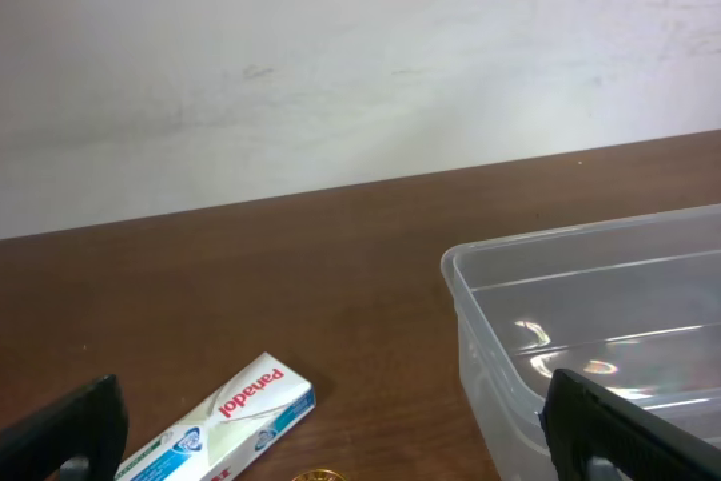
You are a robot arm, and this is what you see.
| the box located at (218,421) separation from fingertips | 20 centimetres. |
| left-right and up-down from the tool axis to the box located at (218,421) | Left by 7 centimetres, then down by 14 centimetres. |
